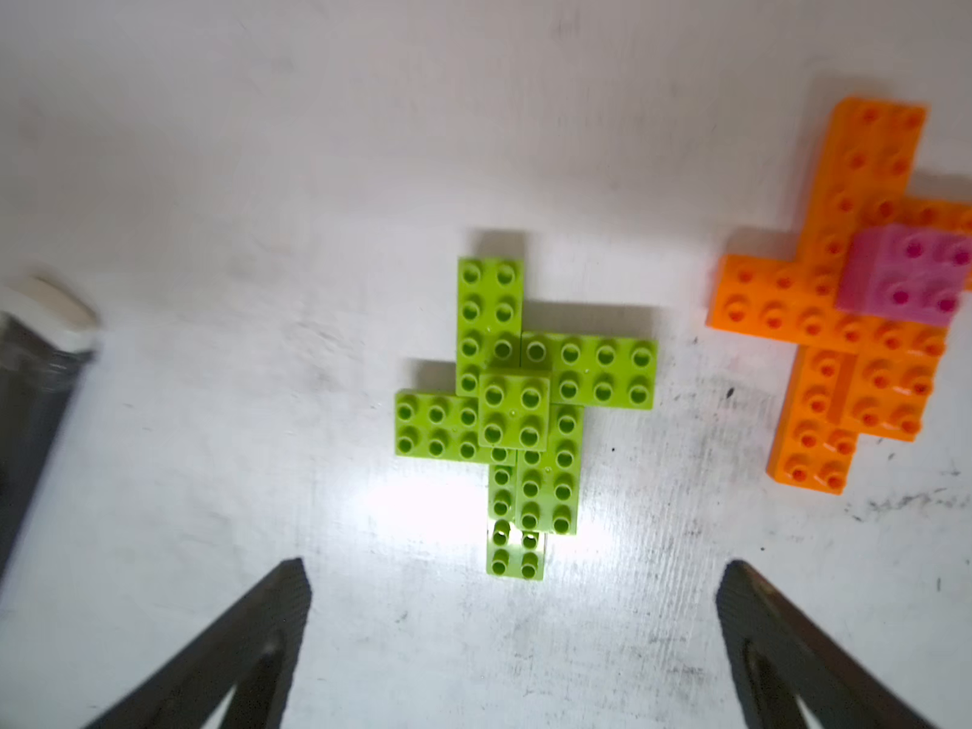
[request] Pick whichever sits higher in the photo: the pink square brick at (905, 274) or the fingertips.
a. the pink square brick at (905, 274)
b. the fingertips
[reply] a. the pink square brick at (905, 274)
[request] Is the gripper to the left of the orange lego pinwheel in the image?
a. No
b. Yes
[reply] b. Yes
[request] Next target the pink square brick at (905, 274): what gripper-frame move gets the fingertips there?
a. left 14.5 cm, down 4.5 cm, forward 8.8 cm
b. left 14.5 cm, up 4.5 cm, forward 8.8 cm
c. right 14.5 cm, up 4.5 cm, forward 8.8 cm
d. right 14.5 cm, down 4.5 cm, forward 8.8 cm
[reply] c. right 14.5 cm, up 4.5 cm, forward 8.8 cm
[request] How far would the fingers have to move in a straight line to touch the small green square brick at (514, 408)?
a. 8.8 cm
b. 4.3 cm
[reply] a. 8.8 cm
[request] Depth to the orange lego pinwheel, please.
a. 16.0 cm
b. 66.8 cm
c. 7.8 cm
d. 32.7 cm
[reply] a. 16.0 cm
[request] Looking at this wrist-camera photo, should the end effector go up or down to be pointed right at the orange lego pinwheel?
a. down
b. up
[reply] b. up
